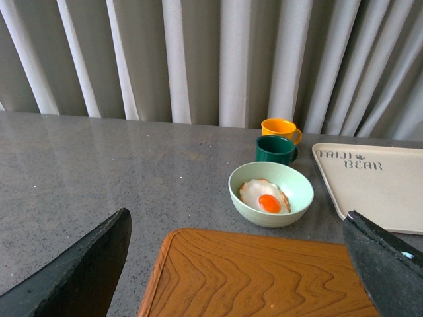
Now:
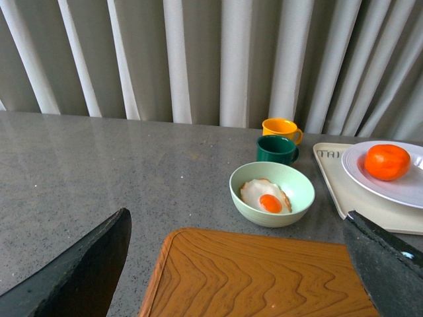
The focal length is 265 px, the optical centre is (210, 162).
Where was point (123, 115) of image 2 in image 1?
[122, 116]
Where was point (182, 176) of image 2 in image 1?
[181, 176]
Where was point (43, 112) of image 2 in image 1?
[42, 112]
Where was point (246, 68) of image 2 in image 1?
[245, 68]
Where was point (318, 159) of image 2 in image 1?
[317, 159]
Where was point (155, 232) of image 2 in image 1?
[154, 232]
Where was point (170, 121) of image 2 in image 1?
[170, 122]
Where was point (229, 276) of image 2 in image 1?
[228, 276]
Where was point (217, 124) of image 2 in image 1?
[216, 124]
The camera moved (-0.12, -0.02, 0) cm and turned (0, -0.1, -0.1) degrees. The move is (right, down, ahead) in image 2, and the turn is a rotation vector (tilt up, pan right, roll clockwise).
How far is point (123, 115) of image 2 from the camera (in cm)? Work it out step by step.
In image 1: (122, 116)
Lens distortion: small
With the camera's turn undone = (122, 116) rotated by (0, 0.1, 0.1) degrees = (123, 116)
Shift in y = 116 − 115 = 1 px, too small to triangulate
Depth by eye ≈ 77.2 cm
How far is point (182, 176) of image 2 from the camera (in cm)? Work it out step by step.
In image 1: (181, 176)
Lens distortion: small
With the camera's turn undone = (181, 176) rotated by (0, 0.1, 0.1) degrees = (181, 176)
Shift in x = 181 − 182 = -1 px, too small to triangulate
Depth by eye ≈ 51.2 cm
